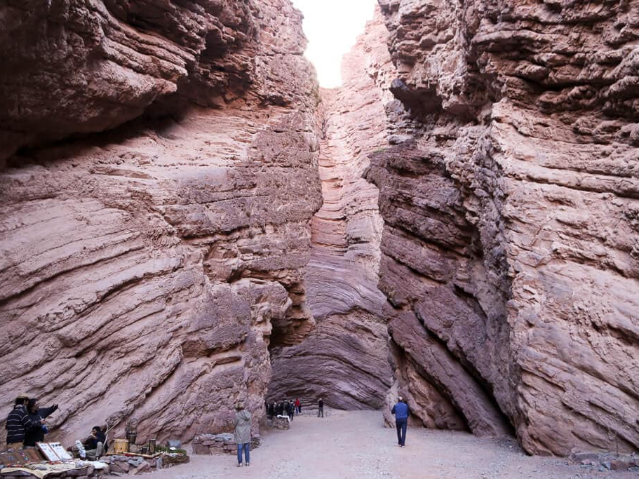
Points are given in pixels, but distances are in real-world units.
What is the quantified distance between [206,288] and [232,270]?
1.09 meters

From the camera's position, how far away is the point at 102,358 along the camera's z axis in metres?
9.15

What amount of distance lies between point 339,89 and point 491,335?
24723 millimetres

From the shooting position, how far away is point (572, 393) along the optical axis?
824 centimetres

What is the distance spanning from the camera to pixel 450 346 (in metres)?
13.3

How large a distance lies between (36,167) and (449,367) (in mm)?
10296

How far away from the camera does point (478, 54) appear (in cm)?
1173

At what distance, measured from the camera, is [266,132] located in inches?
563

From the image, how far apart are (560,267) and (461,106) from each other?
5.86 metres

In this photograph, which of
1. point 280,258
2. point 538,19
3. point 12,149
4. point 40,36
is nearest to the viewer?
point 40,36

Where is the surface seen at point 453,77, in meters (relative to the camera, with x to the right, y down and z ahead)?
(3.28, -3.97, 13.30)

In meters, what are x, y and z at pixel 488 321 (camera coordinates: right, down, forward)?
(3.69, 1.79, 11.86)

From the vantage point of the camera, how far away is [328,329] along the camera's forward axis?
81.2ft

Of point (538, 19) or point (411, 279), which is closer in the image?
point (538, 19)

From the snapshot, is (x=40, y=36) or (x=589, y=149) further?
(x=589, y=149)

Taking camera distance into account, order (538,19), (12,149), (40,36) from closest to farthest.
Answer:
(40,36) < (12,149) < (538,19)

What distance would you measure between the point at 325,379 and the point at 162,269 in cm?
1665

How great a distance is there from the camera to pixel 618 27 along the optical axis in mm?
9224

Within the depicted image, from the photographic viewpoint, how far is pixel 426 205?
14749 mm

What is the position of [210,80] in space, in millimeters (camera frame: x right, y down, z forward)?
(-2820, -4100, 13859)

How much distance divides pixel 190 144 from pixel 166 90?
76.3 inches

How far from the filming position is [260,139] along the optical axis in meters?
14.1

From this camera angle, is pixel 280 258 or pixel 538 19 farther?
pixel 280 258
